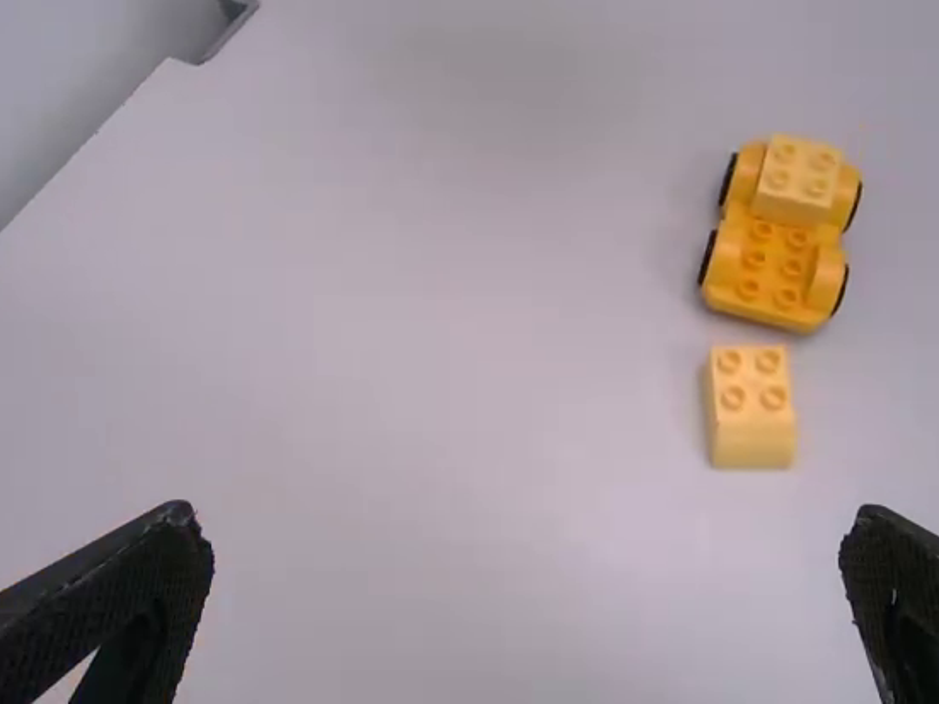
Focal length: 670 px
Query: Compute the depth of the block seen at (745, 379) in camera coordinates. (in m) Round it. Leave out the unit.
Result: 0.27
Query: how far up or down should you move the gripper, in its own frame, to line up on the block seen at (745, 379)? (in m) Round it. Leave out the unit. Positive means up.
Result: -0.08
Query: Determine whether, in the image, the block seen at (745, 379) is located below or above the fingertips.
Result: above
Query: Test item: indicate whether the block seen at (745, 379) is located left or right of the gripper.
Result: right
